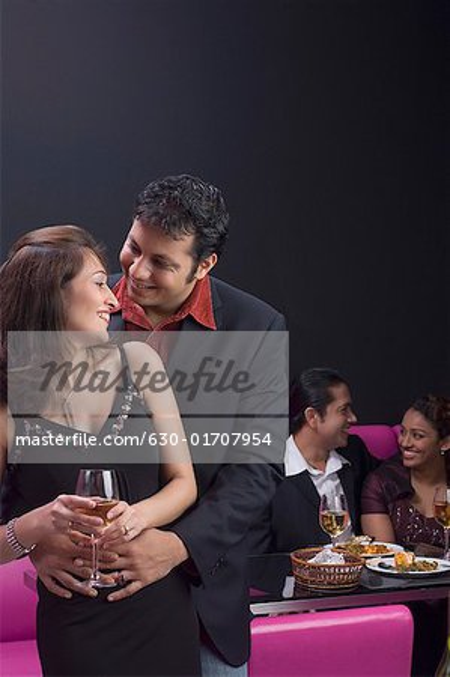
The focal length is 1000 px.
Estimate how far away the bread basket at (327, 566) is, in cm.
265.6
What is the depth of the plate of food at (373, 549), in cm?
306.1
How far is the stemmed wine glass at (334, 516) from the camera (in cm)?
283.6
